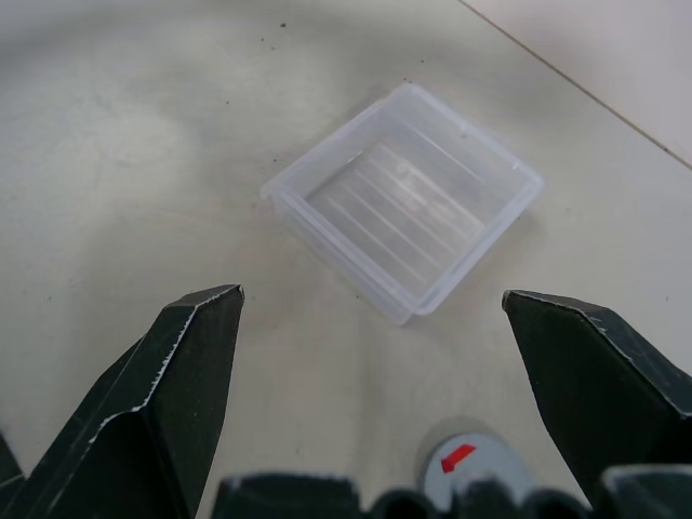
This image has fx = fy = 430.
(1) Give the depth of the box at pixel (407, 199) relative to the camera. Use a full sentence.
Solution: From the lens, the box at pixel (407, 199) is about 247 mm away.
(2) How far off is pixel (484, 32) from pixel (504, 34)? Use a full sentence.
Solution: The real-world distance between pixel (504, 34) and pixel (484, 32) is approximately 17 mm.
(3) Tell me whether pixel (43, 427) is closer to the camera than pixel (484, 32).
Solution: yes
(4) How much distance separates the camera from pixel (532, 381)? Use a full sentence.
Solution: Pixel (532, 381) sits 92 mm from the camera.
